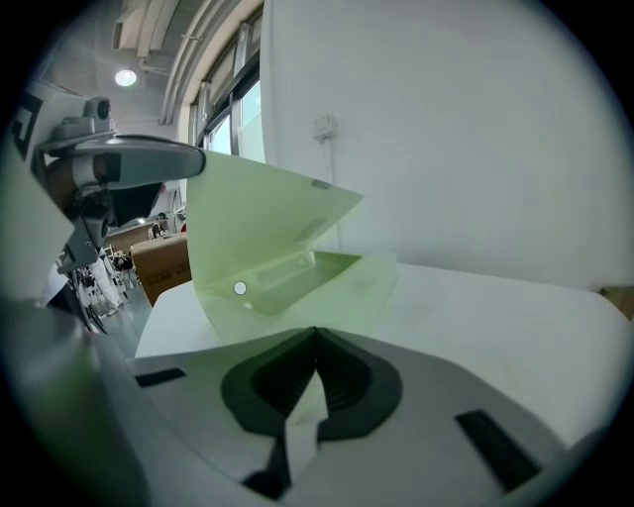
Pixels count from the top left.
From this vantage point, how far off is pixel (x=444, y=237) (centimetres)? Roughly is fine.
about 36 centimetres
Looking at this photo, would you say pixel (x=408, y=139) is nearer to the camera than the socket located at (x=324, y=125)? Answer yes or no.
yes
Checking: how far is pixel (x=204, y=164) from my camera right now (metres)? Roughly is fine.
about 0.10 metres
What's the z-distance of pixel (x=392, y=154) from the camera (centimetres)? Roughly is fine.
about 38 centimetres
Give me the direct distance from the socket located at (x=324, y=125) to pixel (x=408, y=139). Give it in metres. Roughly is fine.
about 0.31 metres
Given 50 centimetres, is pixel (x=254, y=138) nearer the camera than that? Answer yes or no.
no
